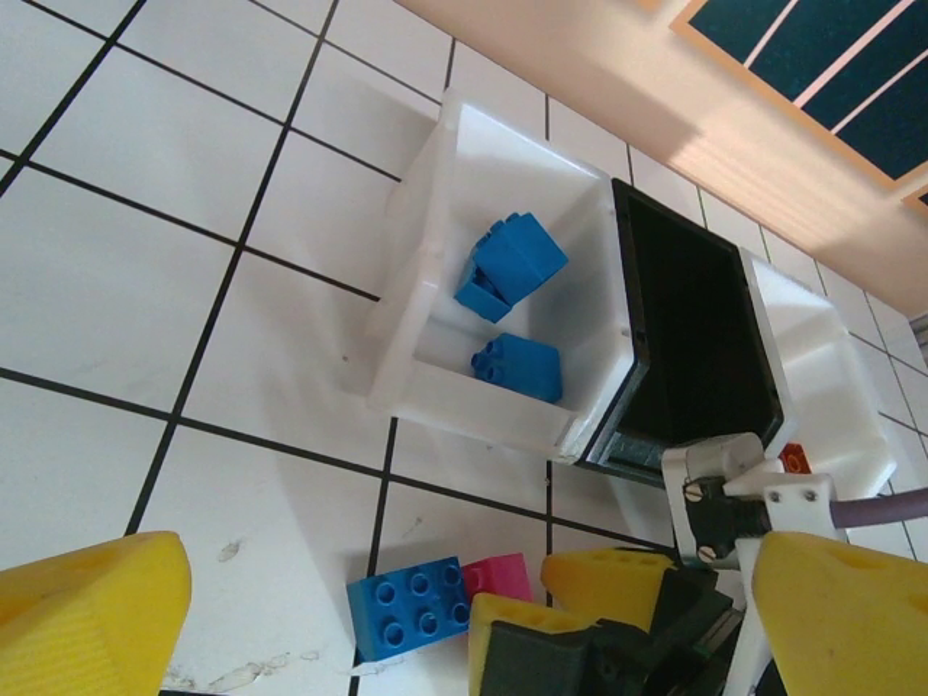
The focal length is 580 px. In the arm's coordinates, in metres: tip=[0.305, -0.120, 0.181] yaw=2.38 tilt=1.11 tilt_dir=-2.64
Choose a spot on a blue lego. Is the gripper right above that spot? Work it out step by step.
Blue lego: at (413, 608)
Spot straight below the gripper: (233, 643)
Offset right in the image ≈ 0.065 m
Offset up in the image ≈ 0.015 m
Image right, in the arm's axes = (cos(yaw), sin(yaw)) = (cos(2.38), sin(2.38)) = (-0.724, 0.690)
Image up, in the arm's axes = (-sin(yaw), cos(yaw)) = (-0.690, -0.724)
Move = offset right * image right + offset up * image up = 0.065 * (-0.724, 0.690) + 0.015 * (-0.690, -0.724) = (-0.057, 0.034) m
Goal = tip + move = (0.305, -0.120) + (-0.057, 0.034) = (0.248, -0.086) m
Distance to move = sqrt((-0.057)^2 + 0.034^2) = 0.066 m
Lined up (within 0.02 m)? 0.066 >= 0.02, so no
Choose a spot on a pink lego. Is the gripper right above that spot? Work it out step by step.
Pink lego: at (500, 576)
Spot straight below the gripper: (233, 643)
Offset right in the image ≈ 0.103 m
Offset up in the image ≈ 0.031 m
Image right, in the arm's axes = (cos(yaw), sin(yaw)) = (cos(2.38), sin(2.38)) = (-0.724, 0.690)
Image up, in the arm's axes = (-sin(yaw), cos(yaw)) = (-0.690, -0.724)
Move = offset right * image right + offset up * image up = 0.103 * (-0.724, 0.690) + 0.031 * (-0.690, -0.724) = (-0.096, 0.049) m
Goal = tip + move = (0.305, -0.120) + (-0.096, 0.049) = (0.209, -0.071) m
Distance to move = sqrt((-0.096)^2 + 0.049^2) = 0.108 m
Lined up (within 0.02 m)? 0.108 >= 0.02, so no
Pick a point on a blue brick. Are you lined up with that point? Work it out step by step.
Blue brick: at (516, 254)
Spot straight below the gripper: (233, 643)
Offset right in the image ≈ 0.100 m
Offset up in the image ≈ 0.198 m
Image right, in the arm's axes = (cos(yaw), sin(yaw)) = (cos(2.38), sin(2.38)) = (-0.724, 0.690)
Image up, in the arm's axes = (-sin(yaw), cos(yaw)) = (-0.690, -0.724)
Move = offset right * image right + offset up * image up = 0.100 * (-0.724, 0.690) + 0.198 * (-0.690, -0.724) = (-0.209, -0.074) m
Goal = tip + move = (0.305, -0.120) + (-0.209, -0.074) = (0.096, -0.194) m
Distance to move = sqrt((-0.209)^2 + (-0.074)^2) = 0.222 m
Lined up (within 0.02 m)? 0.222 >= 0.02, so no
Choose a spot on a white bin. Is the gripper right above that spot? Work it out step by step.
White bin: at (479, 173)
Spot straight below the gripper: (233, 643)
Offset right in the image ≈ 0.083 m
Offset up in the image ≈ 0.265 m
Image right, in the arm's axes = (cos(yaw), sin(yaw)) = (cos(2.38), sin(2.38)) = (-0.724, 0.690)
Image up, in the arm's axes = (-sin(yaw), cos(yaw)) = (-0.690, -0.724)
Move = offset right * image right + offset up * image up = 0.083 * (-0.724, 0.690) + 0.265 * (-0.690, -0.724) = (-0.243, -0.135) m
Goal = tip + move = (0.305, -0.120) + (-0.243, -0.135) = (0.062, -0.255) m
Distance to move = sqrt((-0.243)^2 + (-0.135)^2) = 0.278 m
Lined up (within 0.02 m)? 0.278 >= 0.02, so no
